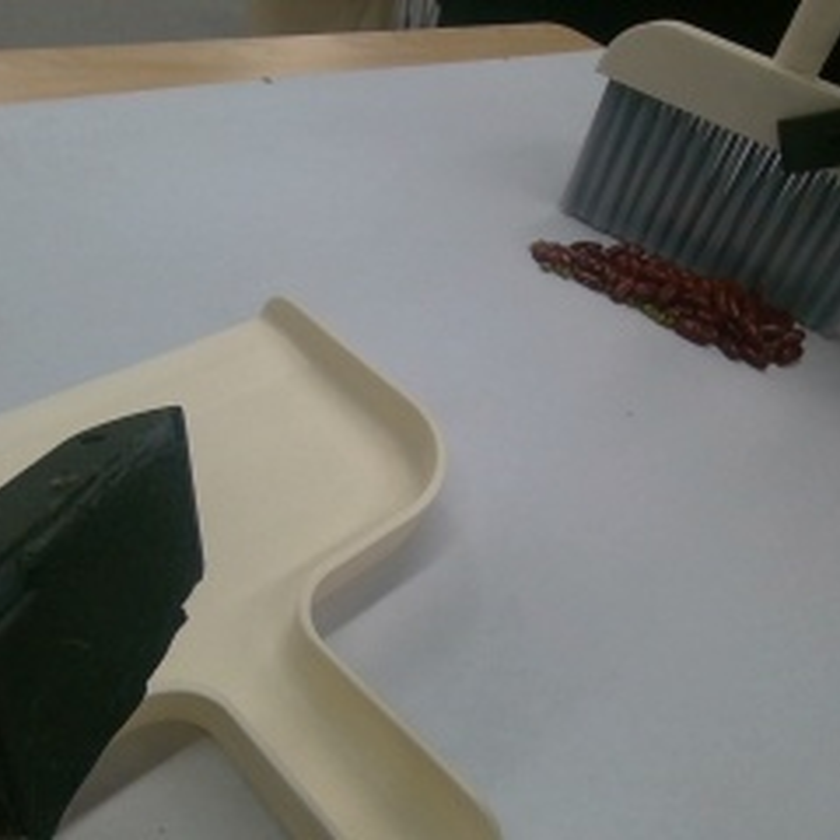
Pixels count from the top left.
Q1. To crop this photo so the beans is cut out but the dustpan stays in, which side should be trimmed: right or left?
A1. right

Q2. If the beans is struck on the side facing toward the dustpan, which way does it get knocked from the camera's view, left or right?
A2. right

